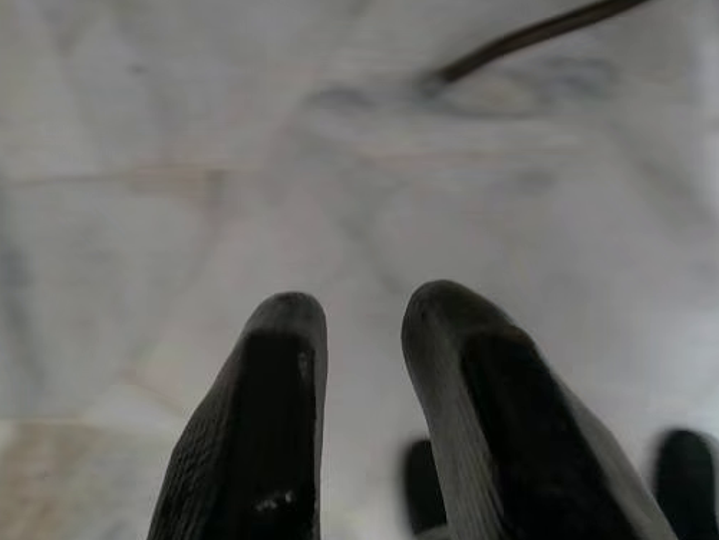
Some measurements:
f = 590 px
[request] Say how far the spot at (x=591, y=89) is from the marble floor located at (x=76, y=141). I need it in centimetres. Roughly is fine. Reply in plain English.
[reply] The distance from the spot at (x=591, y=89) to the marble floor located at (x=76, y=141) is 73 cm.
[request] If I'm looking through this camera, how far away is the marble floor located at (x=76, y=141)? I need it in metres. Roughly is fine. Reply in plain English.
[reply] From the viewpoint of this photo, the marble floor located at (x=76, y=141) is 0.80 m away.
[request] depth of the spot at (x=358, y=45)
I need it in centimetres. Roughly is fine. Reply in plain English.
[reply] The range from the camera to the spot at (x=358, y=45) is 81 cm.
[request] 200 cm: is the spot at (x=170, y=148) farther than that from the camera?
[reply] nope
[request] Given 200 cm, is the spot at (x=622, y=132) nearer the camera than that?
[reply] yep
